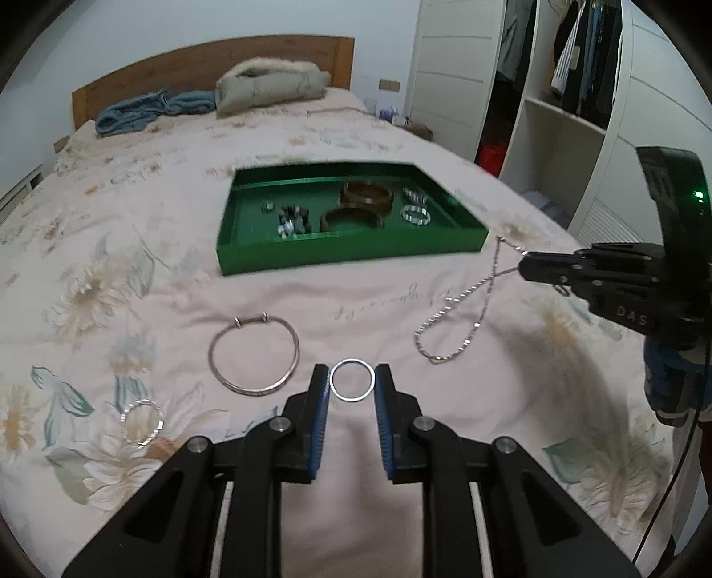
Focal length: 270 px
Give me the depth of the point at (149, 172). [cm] 44.4 cm
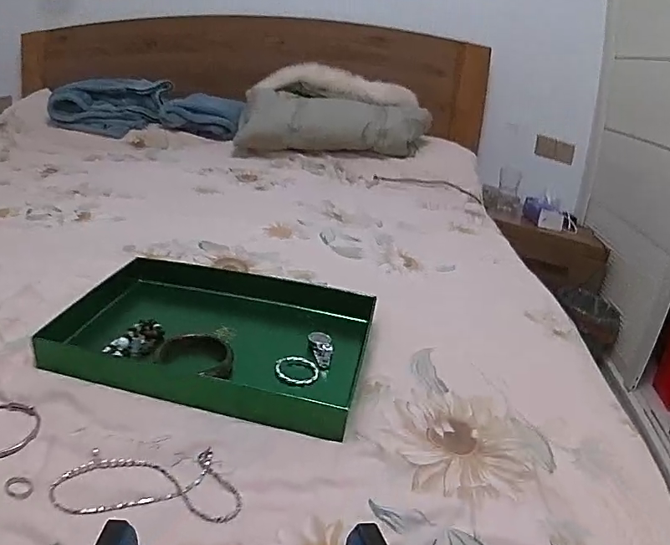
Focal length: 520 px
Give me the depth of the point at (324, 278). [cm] 69.4 cm
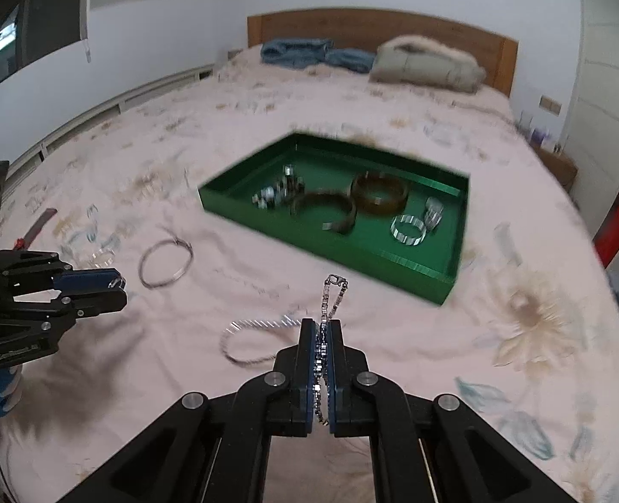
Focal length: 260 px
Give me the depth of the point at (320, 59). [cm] 118.7 cm
